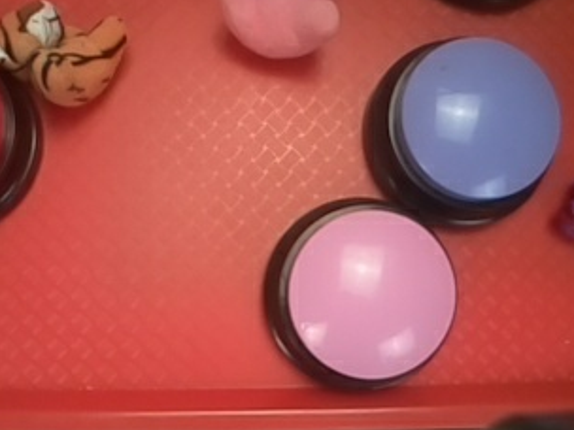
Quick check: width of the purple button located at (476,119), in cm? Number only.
7.5
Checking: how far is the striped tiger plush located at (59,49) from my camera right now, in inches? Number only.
10.9
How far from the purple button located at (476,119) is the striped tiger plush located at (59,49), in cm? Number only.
18.6
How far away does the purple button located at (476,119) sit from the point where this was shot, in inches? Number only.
10.4
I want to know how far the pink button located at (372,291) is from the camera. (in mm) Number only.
265
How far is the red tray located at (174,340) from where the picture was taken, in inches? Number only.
11.6
